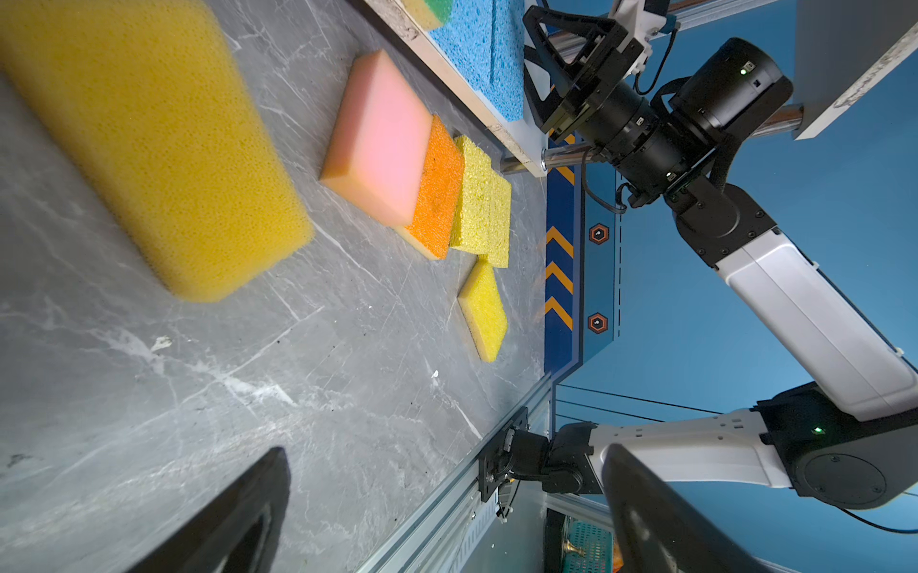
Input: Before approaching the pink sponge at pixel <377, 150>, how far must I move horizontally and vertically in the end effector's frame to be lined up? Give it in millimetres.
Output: To center the pink sponge at pixel <377, 150> on the tool axis, the gripper moves 46 millimetres left and 63 millimetres up.
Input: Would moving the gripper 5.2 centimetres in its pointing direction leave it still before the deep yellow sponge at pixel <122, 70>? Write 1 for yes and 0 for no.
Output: 1
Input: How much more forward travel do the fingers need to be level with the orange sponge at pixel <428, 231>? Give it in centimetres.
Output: Along the gripper's pointing direction, the orange sponge at pixel <428, 231> lies ahead of the fingertips by 22.9 centimetres.
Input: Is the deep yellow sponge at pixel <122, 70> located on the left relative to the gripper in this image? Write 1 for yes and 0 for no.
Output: 1
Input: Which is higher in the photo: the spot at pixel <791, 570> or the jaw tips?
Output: The jaw tips are higher in the photo.
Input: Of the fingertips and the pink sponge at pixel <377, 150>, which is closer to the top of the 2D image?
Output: The pink sponge at pixel <377, 150> is closer to the top edge than the fingertips.
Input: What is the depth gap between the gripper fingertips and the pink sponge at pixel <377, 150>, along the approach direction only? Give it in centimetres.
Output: Depth-wise, along the approach, the pink sponge at pixel <377, 150> lies in front of the fingers by 18.4 centimetres.
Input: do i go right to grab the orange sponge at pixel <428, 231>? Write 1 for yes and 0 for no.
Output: 0
